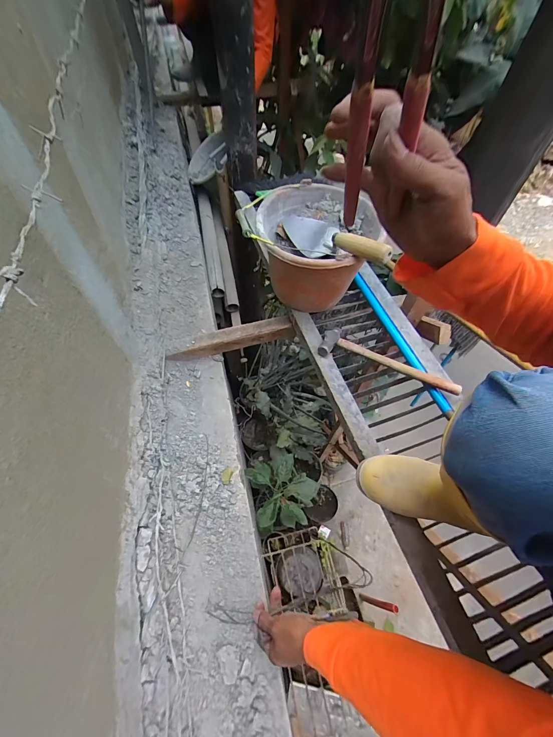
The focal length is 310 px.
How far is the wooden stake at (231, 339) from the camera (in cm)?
80.9
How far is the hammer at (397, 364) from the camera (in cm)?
69.3
